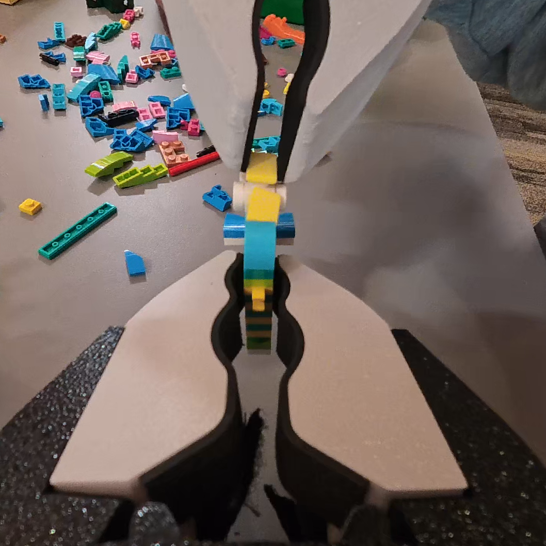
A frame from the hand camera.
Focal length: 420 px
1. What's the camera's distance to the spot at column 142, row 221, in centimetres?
Looks like 23.2cm.
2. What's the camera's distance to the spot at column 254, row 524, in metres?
I'd say 0.142m.
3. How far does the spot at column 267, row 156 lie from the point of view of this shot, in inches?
Somewhere near 4.4in.
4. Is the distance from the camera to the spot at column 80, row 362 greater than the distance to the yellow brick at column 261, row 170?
No.
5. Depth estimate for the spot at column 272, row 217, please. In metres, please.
The spot at column 272, row 217 sits about 0.107m away.
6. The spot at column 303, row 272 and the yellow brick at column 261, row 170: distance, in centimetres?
Just about 3.0cm.
